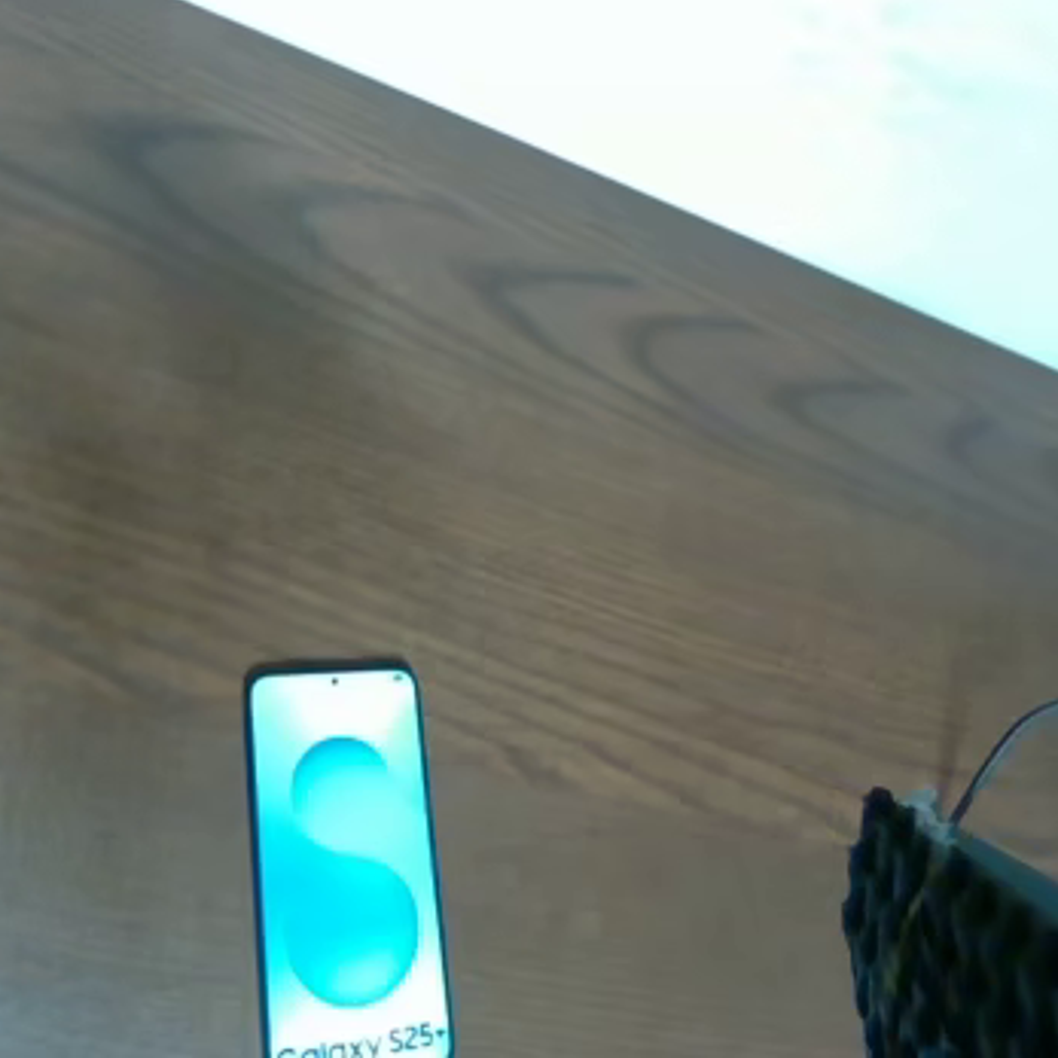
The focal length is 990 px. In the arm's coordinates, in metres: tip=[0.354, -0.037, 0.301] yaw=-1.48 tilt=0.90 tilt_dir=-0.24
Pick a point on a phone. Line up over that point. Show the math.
Phone: pixel (358, 1001)
Going straight down, the gripper lands at: (68, 891)
Error right in the picture ~ 0.111 m
Error up in the picture ~ -0.038 m
Picture right, in the arm's axes = (cos(yaw), sin(yaw)) = (cos(-1.48), sin(-1.48)) = (0.091, -0.996)
Picture up, in the arm's axes = (-sin(yaw), cos(yaw)) = (0.996, 0.091)
Move = error right * picture right + error up * picture up = 0.111 * (0.091, -0.996) + (-0.038) * (0.996, 0.091) = (-0.028, -0.114) m
Target = tip + move = (0.354, -0.037) + (-0.028, -0.114) = (0.326, -0.151) m
Distance to move = sqrt((-0.028)**2 + (-0.114)**2) = 0.117 m
Lined up before the move (within 0.02 m)? 0.117 >= 0.02, so no
